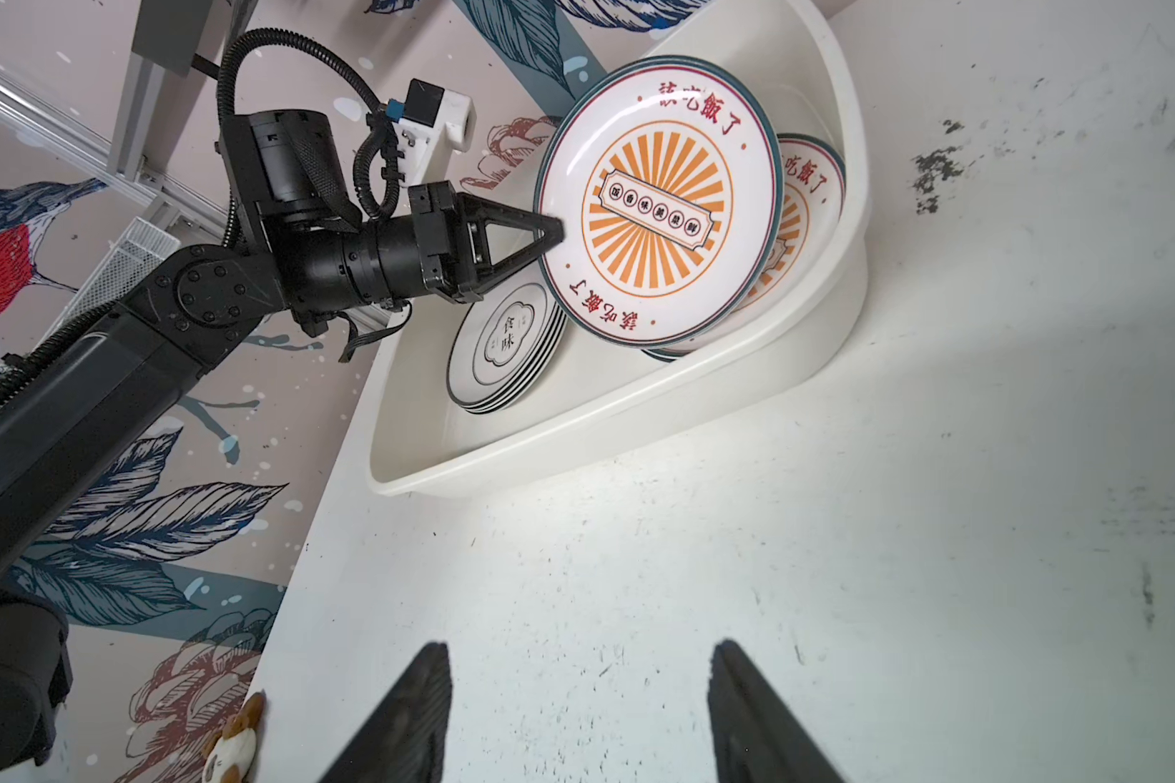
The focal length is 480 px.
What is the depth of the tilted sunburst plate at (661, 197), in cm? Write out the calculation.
Physical size ≈ 16.0 cm
Opposite edges: (556, 216), (782, 184)
Apparent size = √((782 − 556)² + (216 − 184)²) = 228 px
Depth = focal length × physical size / apparent size = 480 × 16.0 / 228 = 33.7 cm
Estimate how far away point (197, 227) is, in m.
0.75
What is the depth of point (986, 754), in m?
0.18
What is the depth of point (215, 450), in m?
0.73
